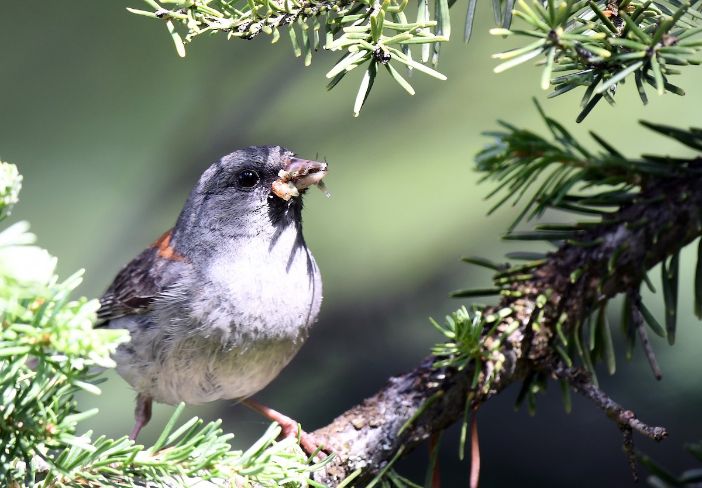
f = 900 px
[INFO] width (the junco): 5.3cm
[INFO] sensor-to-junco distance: 25.4cm
